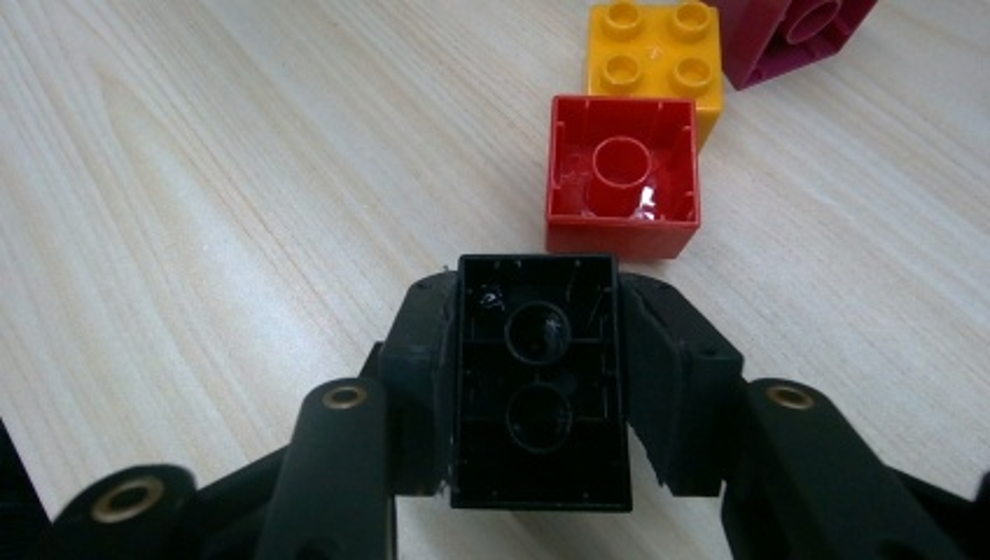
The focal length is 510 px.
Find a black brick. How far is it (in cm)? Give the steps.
Position in the image: (540, 374)
Edges: (540, 257), (540, 509)
Apparent size = 509 - 257 = 252 px
Real size ≈ 4.1 cm
Distance from the camera = focal length · real size / apparent size = 510 · 4.1 / 252 = 8.3 cm
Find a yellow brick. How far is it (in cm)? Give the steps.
Position in the image: (654, 59)
Edges: (587, 74), (722, 74)
Apparent size = 722 - 587 = 135 px
Real size ≈ 3.2 cm
Distance from the camera = focal length · real size / apparent size = 510 · 3.2 / 135 = 12.1 cm
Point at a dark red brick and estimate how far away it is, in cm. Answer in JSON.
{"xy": [799, 36], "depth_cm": 12.8}
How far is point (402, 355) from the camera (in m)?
0.071
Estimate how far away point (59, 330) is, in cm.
13.3
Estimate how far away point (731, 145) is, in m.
0.134
